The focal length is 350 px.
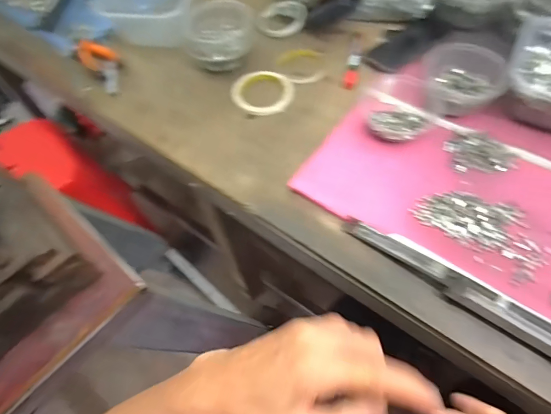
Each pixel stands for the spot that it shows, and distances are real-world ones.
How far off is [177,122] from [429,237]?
41.0cm

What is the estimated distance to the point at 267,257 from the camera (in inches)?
39.58

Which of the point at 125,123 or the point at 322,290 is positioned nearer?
the point at 125,123

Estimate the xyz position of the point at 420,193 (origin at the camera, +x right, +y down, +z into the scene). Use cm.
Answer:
(19.5, -1.8, 46.4)

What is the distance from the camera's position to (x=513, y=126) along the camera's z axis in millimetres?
561

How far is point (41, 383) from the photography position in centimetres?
43.4

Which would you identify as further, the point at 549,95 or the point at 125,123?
the point at 125,123

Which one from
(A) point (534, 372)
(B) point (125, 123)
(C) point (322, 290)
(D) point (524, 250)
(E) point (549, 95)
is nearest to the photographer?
(A) point (534, 372)

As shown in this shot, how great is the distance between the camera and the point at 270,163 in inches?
20.55

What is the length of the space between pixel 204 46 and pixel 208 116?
134 millimetres

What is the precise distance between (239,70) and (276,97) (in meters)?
0.104

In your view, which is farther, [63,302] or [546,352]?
[63,302]

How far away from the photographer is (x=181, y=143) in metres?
0.532

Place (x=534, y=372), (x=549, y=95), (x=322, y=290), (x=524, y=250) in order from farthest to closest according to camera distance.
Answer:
(x=322, y=290), (x=549, y=95), (x=524, y=250), (x=534, y=372)

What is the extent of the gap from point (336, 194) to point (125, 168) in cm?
101.7

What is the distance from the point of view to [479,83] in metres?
0.535

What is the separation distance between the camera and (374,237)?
0.439 metres

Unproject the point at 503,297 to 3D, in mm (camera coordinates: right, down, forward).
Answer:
(253, 100, 382)

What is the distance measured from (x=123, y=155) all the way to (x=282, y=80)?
951mm

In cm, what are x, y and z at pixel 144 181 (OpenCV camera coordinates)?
(-47.4, -9.3, 125.1)

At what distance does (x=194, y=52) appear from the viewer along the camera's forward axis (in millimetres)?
601

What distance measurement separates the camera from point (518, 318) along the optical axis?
0.374 m

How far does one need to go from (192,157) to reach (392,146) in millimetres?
292
